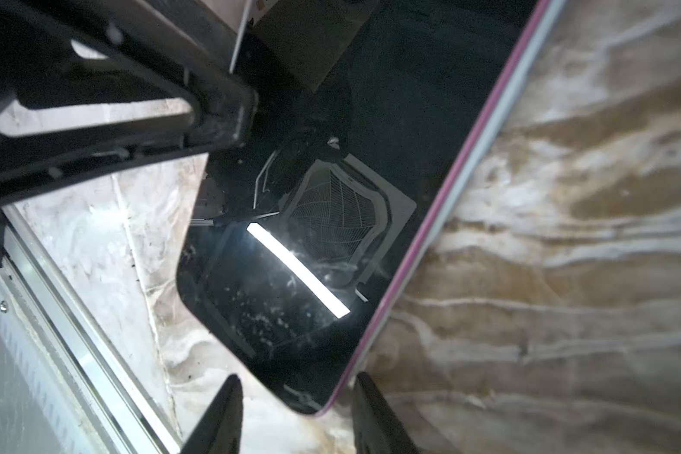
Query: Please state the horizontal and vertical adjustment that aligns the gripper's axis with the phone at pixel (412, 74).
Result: 0.03 meters to the right; 0.09 meters up
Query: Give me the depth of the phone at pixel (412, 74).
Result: 0.07 meters
